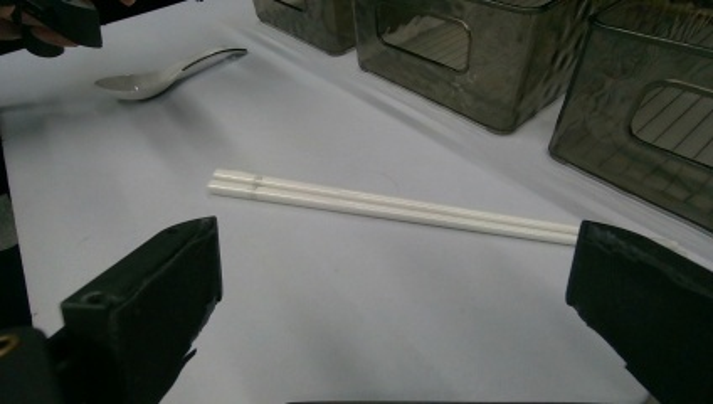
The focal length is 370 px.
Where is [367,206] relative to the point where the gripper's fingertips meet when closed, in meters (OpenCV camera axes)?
(-0.003, -0.004, 0.090)

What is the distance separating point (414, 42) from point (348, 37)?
5.9 cm

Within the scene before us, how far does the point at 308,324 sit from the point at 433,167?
0.379 feet

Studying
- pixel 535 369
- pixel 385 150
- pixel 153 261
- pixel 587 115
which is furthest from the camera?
pixel 385 150

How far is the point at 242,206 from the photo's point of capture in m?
0.213

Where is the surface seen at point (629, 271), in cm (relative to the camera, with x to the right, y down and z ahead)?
(5.4, 1.4, 7.2)

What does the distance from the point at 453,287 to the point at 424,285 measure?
0.50 inches

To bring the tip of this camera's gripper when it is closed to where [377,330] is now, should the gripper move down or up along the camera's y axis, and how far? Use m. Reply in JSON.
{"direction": "down", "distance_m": 0.047}

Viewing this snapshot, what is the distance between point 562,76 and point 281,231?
202 mm

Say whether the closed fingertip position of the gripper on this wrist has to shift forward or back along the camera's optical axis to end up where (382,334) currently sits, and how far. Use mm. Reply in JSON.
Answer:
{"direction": "forward", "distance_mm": 39}

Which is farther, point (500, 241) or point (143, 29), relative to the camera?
point (143, 29)

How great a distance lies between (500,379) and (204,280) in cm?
11.6

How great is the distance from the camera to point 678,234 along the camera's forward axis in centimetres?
16.9

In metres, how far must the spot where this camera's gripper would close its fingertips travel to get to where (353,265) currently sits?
0.069

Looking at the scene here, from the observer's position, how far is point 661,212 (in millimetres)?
178

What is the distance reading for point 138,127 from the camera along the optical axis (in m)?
0.287

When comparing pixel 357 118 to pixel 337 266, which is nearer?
pixel 337 266

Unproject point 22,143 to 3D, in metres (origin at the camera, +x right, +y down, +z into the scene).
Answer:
(-0.266, -0.046, 0.289)

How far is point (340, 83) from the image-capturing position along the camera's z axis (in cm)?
30.0

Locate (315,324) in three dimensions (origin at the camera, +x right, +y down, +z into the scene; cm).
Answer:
(-1.8, 5.3, 15.8)

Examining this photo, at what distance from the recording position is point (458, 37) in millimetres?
328

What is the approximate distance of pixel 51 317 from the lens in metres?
0.175

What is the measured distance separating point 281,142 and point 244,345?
142 millimetres

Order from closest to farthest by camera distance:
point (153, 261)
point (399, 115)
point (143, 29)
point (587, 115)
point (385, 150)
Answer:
point (153, 261), point (587, 115), point (385, 150), point (399, 115), point (143, 29)

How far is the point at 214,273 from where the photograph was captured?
0.249 feet

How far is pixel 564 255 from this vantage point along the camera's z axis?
16.8 centimetres
